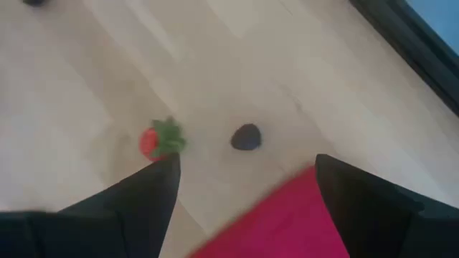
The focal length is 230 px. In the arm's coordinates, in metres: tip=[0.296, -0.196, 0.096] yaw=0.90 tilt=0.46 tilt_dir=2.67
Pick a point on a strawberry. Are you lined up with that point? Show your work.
Strawberry: at (158, 140)
Spot straight below the gripper: (251, 158)
Offset right in the image ≈ -0.074 m
Offset up in the image ≈ 0.015 m
Image right, in the arm's axes = (cos(yaw), sin(yaw)) = (cos(0.90), sin(0.90)) = (0.622, 0.783)
Image up, in the arm's axes = (-sin(yaw), cos(yaw)) = (-0.783, 0.622)
Move = offset right · image right + offset up · image up = -0.074 · (0.622, 0.783) + 0.015 · (-0.783, 0.622) = (-0.058, -0.049) m
New position = tip + move = (0.296, -0.196) + (-0.058, -0.049) = (0.238, -0.245) m
Distance to move = √((-0.058)² + (-0.049)²) = 0.076 m
Lined up (within 0.02 m)? 0.076 ≥ 0.02, so no
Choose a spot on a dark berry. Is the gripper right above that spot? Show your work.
Dark berry: at (246, 137)
Spot straight below the gripper: (251, 158)
Offset right in the image ≈ -0.004 m
Offset up in the image ≈ 0.018 m
Image right, in the arm's axes = (cos(yaw), sin(yaw)) = (cos(0.90), sin(0.90)) = (0.622, 0.783)
Image up, in the arm's axes = (-sin(yaw), cos(yaw)) = (-0.783, 0.622)
Move = offset right · image right + offset up · image up = -0.004 · (0.622, 0.783) + 0.018 · (-0.783, 0.622) = (-0.017, 0.008) m
New position = tip + move = (0.296, -0.196) + (-0.017, 0.008) = (0.279, -0.188) m
Distance to move = √((-0.017)² + 0.008²) = 0.019 m
Lined up (within 0.02 m)? 0.019 < 0.02, so yes
